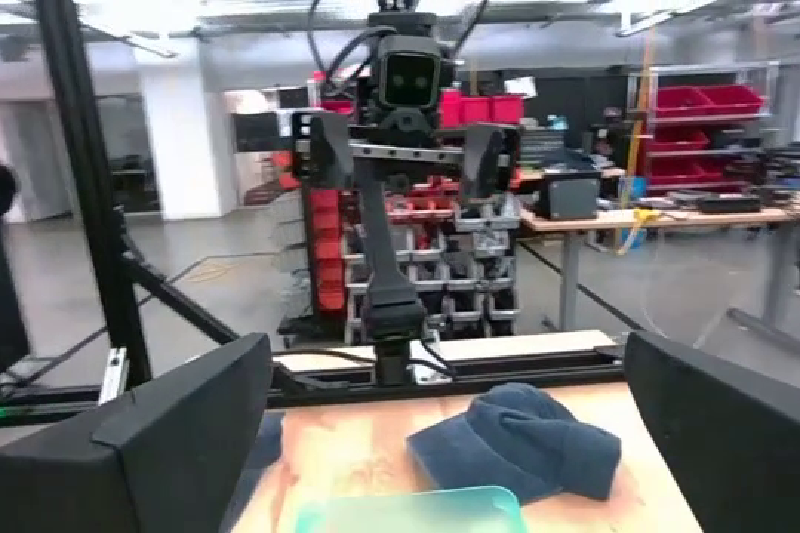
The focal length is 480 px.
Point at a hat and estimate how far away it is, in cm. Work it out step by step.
Pixel: (517, 444)
Edges: (433, 426), (617, 462)
Span in the image = sqrt((617 - 433)^2 + (462 - 426)^2) = 187 px
Physical span ≈ 19.8 cm
Depth = focal length * physical span / span in the image = 480 * 19.8 / 187 = 50.8 cm
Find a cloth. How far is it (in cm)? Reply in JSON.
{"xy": [267, 450], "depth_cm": 55.7}
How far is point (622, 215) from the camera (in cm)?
232.0
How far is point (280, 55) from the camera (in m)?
4.912
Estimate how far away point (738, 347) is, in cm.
254.2
